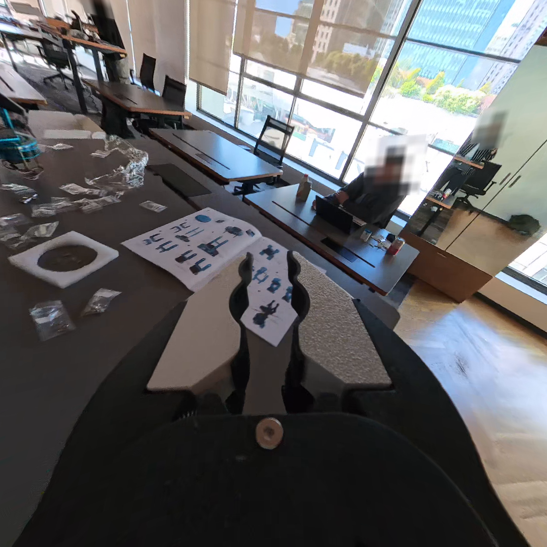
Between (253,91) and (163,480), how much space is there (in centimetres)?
505.8

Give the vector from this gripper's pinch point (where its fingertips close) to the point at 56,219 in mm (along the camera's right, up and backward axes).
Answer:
(-488, 108, -366)

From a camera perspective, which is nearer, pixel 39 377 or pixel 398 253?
pixel 39 377

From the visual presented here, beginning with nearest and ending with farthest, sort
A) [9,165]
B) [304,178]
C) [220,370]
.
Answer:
[220,370], [9,165], [304,178]

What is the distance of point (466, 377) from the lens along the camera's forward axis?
1812 millimetres

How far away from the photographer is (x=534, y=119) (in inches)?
68.99

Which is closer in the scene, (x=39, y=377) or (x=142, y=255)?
(x=39, y=377)

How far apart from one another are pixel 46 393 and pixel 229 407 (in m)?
0.233

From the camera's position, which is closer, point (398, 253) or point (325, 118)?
point (398, 253)

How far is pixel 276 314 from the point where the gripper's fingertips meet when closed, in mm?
334

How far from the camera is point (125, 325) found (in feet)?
1.244

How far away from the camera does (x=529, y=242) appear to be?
6.604 feet

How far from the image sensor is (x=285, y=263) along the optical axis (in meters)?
0.604

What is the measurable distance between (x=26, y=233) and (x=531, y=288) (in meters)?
3.956

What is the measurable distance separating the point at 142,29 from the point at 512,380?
315.61 inches

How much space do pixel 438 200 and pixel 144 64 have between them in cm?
596.0

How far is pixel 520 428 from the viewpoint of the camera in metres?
1.604

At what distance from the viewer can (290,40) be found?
3.242 metres

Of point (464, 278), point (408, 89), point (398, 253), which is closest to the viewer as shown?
point (398, 253)

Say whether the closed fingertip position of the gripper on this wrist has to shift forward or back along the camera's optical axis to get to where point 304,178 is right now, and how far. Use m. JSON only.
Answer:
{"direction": "forward", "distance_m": 1.765}

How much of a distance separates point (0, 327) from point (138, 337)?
18.4cm

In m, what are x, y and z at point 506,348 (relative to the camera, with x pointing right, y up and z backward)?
(2.230, -0.712, -2.192)

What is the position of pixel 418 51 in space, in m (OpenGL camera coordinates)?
(1.569, 2.396, -2.476)

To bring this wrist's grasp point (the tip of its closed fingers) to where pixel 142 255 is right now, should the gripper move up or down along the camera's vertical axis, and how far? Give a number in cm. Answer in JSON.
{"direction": "up", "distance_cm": 2.6}

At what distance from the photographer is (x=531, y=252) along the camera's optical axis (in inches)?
98.02

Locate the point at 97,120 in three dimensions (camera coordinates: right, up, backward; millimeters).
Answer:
(-3042, 2644, -3962)

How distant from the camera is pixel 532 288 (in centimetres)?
257.2
